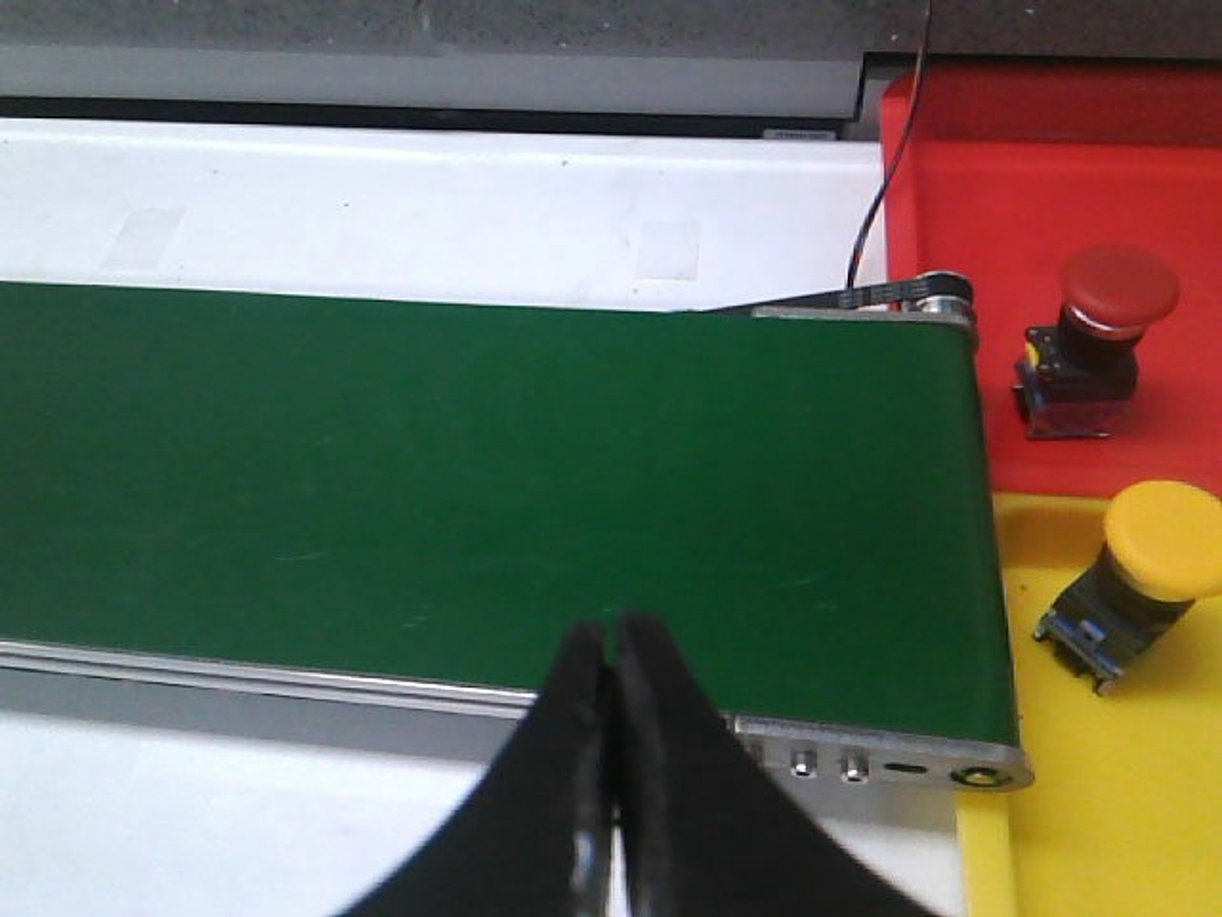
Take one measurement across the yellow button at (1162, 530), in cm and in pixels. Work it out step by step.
Actual size ≈ 3.6 cm
Opposite edges: (1162, 480), (1162, 598)
Size in pixels = 598 - 480 = 118 px
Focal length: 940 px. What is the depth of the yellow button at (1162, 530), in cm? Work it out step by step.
Distance = focal length · actual size / size in pixels = 940 · 3.6 / 118 = 28.7 cm
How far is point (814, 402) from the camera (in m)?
0.320
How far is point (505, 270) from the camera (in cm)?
47.1
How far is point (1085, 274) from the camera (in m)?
0.333
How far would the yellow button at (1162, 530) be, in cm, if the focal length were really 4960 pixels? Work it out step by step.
Distance = focal length · actual size / size in pixels = 4960 · 3.6 / 118 = 151.3 cm
